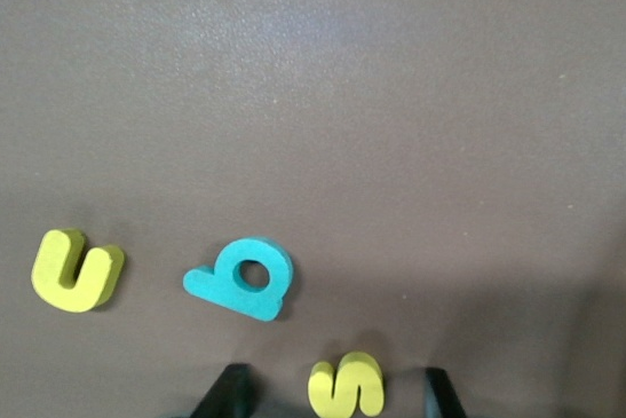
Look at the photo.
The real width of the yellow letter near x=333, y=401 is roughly 0.025 m.
